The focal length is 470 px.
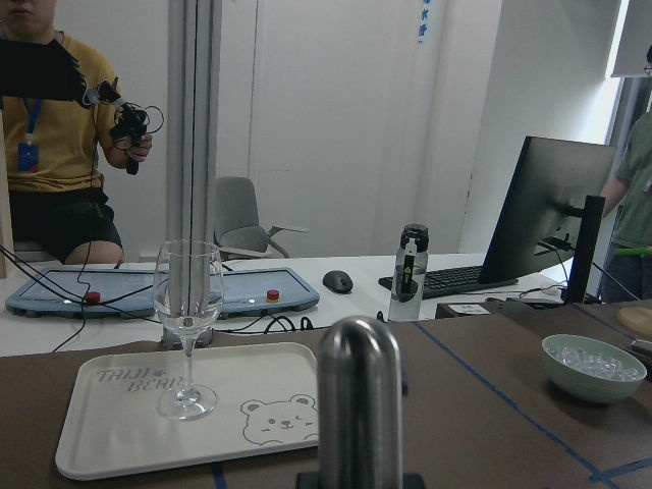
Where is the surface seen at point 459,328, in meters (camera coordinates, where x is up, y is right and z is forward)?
(-0.149, 0.244, 0.868)

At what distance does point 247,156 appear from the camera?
266.7 cm

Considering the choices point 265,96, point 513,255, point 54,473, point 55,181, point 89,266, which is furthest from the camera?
point 265,96

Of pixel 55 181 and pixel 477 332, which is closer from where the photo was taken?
pixel 477 332

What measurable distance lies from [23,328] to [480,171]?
6.924 ft

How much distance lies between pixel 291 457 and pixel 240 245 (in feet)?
5.95

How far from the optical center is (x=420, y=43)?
2.51 metres

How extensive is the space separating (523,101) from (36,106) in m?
2.15

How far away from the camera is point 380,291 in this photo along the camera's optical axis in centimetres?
130.3

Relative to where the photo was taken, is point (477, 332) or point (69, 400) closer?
point (69, 400)

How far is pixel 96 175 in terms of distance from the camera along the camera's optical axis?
168.3 centimetres

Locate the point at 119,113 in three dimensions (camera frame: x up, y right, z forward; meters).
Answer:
(0.342, -0.529, 1.211)

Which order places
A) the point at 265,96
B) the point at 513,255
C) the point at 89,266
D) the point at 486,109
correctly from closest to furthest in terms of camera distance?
the point at 513,255 < the point at 89,266 < the point at 486,109 < the point at 265,96

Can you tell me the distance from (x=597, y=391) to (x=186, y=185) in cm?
61.1

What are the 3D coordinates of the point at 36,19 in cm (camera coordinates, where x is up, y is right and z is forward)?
(70.4, -89.9, 145.6)

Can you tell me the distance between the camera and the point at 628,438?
1.938ft

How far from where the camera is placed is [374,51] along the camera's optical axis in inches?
108.97

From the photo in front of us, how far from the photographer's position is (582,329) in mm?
919

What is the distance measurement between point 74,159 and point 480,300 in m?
1.38

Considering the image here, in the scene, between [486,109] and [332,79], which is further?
[332,79]

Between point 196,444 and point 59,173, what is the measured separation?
4.527ft

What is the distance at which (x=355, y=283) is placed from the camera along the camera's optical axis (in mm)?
1348

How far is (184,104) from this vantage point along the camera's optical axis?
601 millimetres
